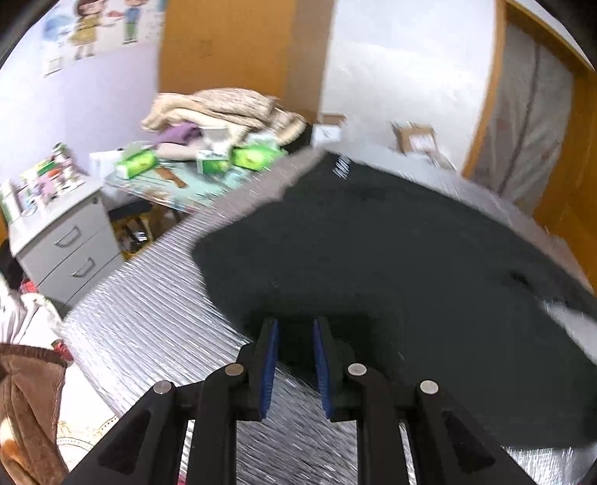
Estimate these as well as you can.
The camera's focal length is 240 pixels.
Seen from the camera, the surface at 415,99 lies at a depth of 105.9 centimetres.
Of the surface at 431,139 and the surface at 461,270, the lower depth value goes to the surface at 461,270.
In the comparison between the surface at 319,285 and the surface at 459,258, the closer to the camera is the surface at 319,285.
